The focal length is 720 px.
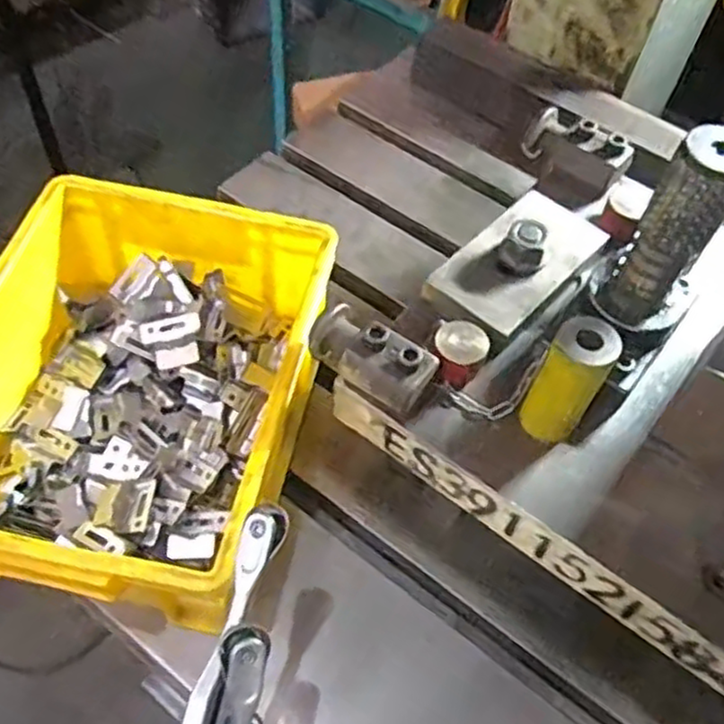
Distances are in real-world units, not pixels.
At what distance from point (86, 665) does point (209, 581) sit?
1.35m

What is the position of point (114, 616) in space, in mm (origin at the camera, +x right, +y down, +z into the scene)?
(-189, 194, 529)

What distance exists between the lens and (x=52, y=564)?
1.478 ft

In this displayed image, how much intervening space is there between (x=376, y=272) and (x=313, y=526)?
334 millimetres

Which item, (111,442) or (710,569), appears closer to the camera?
(710,569)

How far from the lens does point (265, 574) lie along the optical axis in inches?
22.47

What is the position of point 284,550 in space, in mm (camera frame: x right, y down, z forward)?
(-64, 155, 579)

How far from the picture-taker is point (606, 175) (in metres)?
0.67

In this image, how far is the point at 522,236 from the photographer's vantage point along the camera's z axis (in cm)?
57.0

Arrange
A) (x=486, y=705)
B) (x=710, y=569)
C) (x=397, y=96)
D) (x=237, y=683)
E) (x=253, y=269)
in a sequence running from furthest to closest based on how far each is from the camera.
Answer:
(x=397, y=96) > (x=253, y=269) > (x=486, y=705) > (x=710, y=569) > (x=237, y=683)

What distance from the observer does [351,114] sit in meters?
0.93

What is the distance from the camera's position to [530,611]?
595 mm

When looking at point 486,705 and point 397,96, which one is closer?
point 486,705

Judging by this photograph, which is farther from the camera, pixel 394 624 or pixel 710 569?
pixel 394 624

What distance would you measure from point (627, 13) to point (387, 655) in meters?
0.74

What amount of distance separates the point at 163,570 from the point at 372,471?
0.729 feet

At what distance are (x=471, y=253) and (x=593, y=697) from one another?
371 millimetres

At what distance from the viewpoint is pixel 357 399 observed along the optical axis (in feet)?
1.77

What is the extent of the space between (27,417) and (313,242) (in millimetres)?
294

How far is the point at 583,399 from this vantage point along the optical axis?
19.02 inches

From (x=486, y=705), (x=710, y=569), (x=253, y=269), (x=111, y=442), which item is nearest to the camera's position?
(x=710, y=569)

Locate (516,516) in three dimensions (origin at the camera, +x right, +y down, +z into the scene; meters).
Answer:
(0.109, 0.109, 0.498)

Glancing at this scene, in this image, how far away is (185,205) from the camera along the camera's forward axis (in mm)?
650
